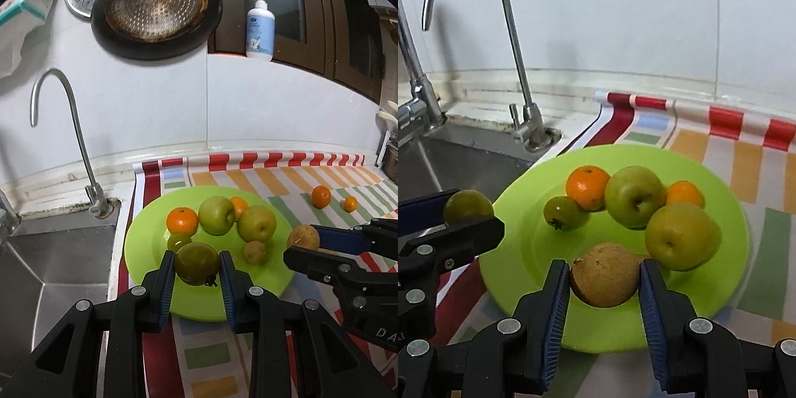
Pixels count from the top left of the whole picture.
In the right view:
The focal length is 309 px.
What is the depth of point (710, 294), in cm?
18.9
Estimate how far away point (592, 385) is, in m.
0.162
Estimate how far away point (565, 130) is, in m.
0.420
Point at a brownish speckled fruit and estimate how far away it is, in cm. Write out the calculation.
Location: (605, 275)
Opposite edges: (594, 307), (614, 242)
Size in pixels = √((614 − 594)² + (307 − 242)²) = 68 px
True size ≈ 2.6 cm
Depth = focal length × true size ÷ size in pixels = 309 × 2.6 ÷ 68 = 11.8 cm
